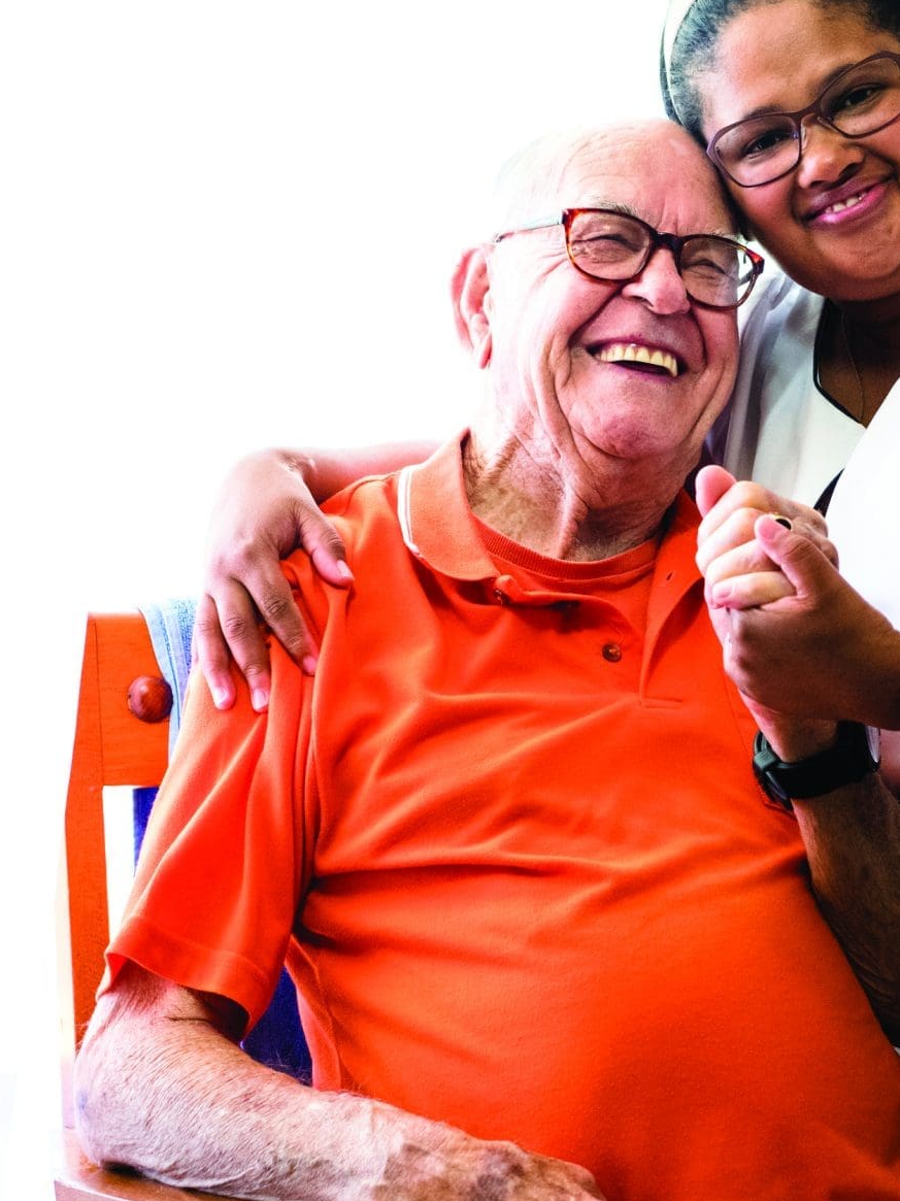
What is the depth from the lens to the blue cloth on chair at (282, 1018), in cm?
152.3
